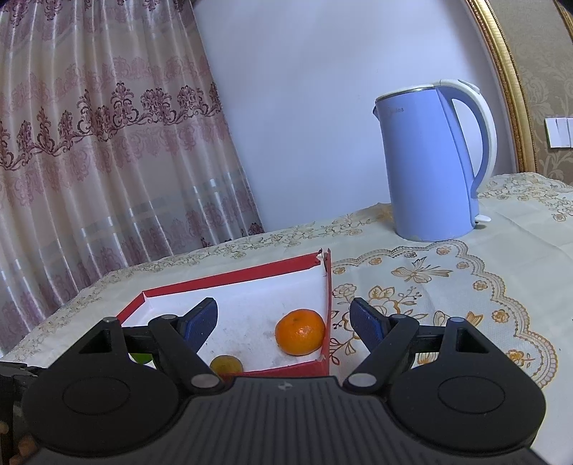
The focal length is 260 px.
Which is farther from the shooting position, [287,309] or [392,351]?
[287,309]

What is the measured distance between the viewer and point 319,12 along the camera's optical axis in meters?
0.79

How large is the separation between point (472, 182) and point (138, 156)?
1.12 m

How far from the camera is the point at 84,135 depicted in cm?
76.7

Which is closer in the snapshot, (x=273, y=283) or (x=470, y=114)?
(x=273, y=283)

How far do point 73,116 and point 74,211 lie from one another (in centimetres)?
38.9

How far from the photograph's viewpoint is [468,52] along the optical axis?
1.817ft

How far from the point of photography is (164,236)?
105.0cm

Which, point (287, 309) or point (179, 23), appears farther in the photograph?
point (179, 23)

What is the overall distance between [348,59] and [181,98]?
81.0cm

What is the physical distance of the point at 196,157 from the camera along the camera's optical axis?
48.37 inches

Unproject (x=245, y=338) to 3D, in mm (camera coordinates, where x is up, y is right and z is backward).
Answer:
(-111, -43, -279)

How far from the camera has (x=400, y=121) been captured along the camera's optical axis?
1.086 feet

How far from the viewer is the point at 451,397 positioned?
0.04m

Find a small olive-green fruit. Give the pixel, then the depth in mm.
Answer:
(226, 365), 208 mm

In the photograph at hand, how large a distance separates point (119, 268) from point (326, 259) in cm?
90.9

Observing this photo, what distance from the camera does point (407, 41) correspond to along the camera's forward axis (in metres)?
0.67

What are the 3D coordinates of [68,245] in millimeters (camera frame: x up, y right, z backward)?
(-27, -805, -765)
